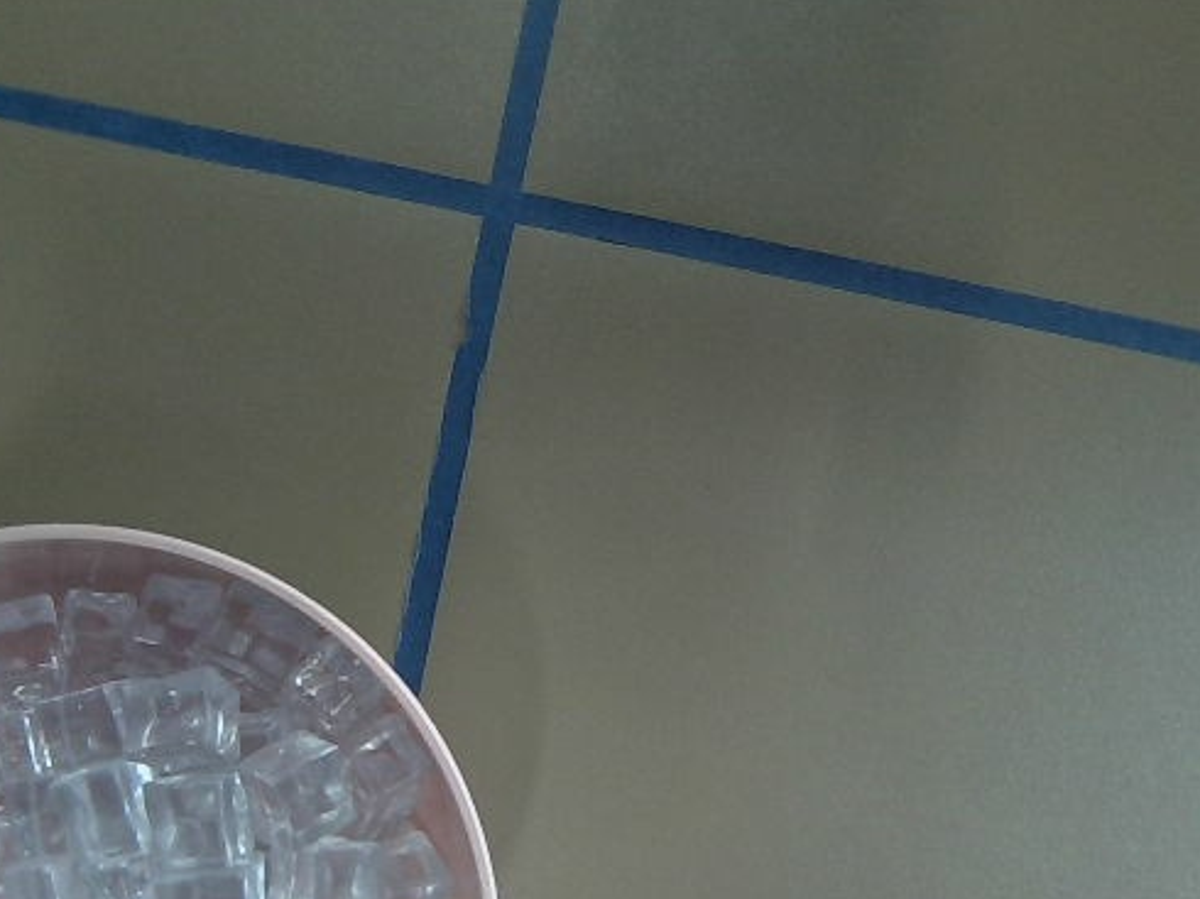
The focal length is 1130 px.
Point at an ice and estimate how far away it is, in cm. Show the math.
Position in the image: (18, 633)
Endpoints: (12, 600), (27, 702)
Size in the image = √((27 - 12)² + (702 - 600)²) = 103 px
Physical size ≈ 2.8 cm
Depth = focal length × physical size / size in the image = 1130 × 2.8 / 103 = 30.7 cm
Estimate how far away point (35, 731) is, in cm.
30.5
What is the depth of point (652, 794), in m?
0.36
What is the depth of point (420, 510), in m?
0.36
